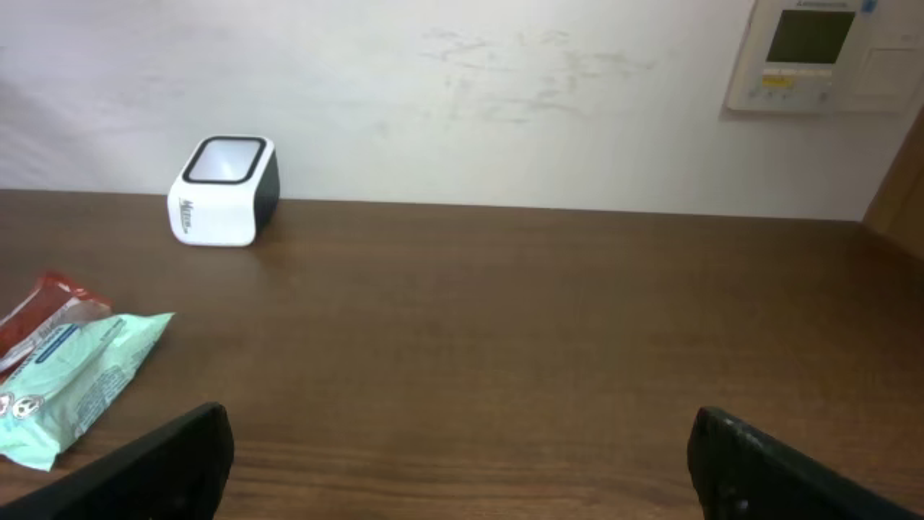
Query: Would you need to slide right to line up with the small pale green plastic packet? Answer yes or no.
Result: No
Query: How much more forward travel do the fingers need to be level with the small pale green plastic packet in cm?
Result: About 15.1cm
